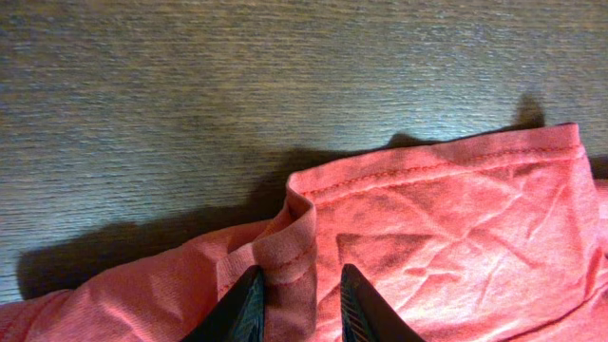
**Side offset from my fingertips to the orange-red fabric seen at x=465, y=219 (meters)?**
Just about 0.068 meters right.

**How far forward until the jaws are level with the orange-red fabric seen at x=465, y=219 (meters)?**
Still 0.035 meters.

